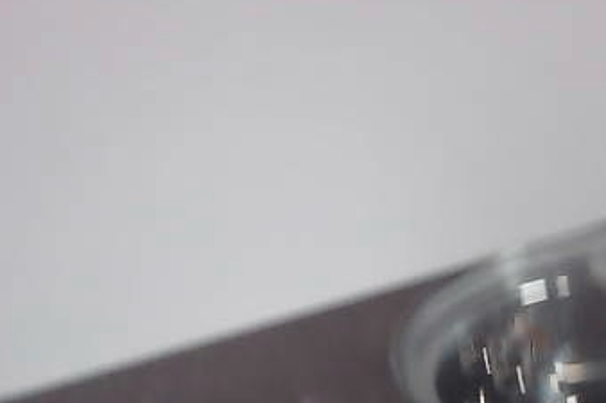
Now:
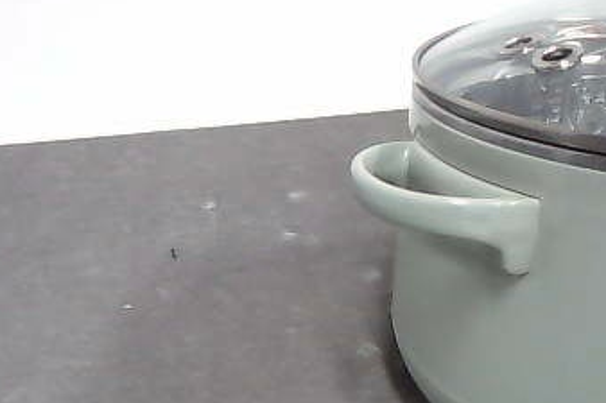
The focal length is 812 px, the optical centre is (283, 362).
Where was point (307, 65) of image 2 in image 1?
[297, 266]
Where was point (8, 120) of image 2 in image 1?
[35, 367]
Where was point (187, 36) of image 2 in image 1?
[185, 264]
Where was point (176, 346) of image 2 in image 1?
out of view
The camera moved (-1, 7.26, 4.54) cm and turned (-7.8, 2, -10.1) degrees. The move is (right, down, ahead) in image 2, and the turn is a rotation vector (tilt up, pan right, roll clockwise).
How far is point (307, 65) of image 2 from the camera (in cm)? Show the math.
In image 1: (297, 266)
Lens distortion: small
Corrected for the turn = (297, 266) rotated by (7.8, -2, 10.1) degrees = (296, 154)
Parallax in y = 154 − 65 = 89 px
Pixels from centre = 154 − 362 = -208 px
Depth = (focal length × move down − pixels from centre × move ahead) ÷ parallax = (812 × 7.26 − (-208) × 4.54) ÷ 89 = (5895.12 − (-944.32)) ÷ 89 = 6839.44 ÷ 89 = 76.8 cm
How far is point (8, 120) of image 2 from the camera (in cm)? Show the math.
In image 1: (35, 367)
Lens distortion: small
Corrected for the turn = (35, 367) rotated by (7.8, -2, 10.1) degrees = (13, 208)
Parallax in y = 208 − 120 = 88 px
Pixels from centre = 208 − 362 = -154 px
Depth = (focal length × move down − pixels from centre × move ahead) ÷ parallax = (812 × 7.26 − (-154) × 4.54) ÷ 88 = (5895.12 − (-699.16)) ÷ 88 = 6594.28 ÷ 88 = 74.9 cm
